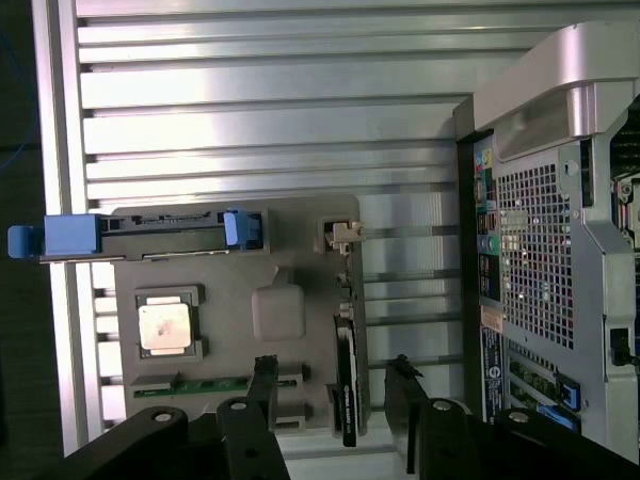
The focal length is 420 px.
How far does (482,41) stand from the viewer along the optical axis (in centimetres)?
37.5

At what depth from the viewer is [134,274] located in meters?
0.362

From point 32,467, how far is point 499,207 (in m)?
1.513

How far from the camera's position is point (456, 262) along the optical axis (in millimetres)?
383

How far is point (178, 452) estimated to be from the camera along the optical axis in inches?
3.58

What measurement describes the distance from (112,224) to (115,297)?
178 millimetres

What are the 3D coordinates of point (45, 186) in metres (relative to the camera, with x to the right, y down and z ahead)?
(-0.243, -0.048, 0.365)

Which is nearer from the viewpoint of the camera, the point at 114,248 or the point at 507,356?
the point at 114,248

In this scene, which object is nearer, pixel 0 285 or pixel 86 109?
pixel 86 109

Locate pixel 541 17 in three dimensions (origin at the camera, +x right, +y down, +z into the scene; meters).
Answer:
(0.199, -0.200, 0.376)

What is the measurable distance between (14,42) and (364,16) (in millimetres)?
1295

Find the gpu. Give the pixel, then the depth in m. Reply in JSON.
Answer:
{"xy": [345, 353], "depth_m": 0.299}

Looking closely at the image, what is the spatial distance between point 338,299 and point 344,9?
257mm

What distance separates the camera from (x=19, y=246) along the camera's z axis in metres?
0.204

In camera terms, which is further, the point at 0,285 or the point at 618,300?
the point at 0,285

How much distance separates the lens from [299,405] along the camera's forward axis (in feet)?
1.220

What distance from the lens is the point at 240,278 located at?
368 mm

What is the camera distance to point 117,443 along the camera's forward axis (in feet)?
0.274
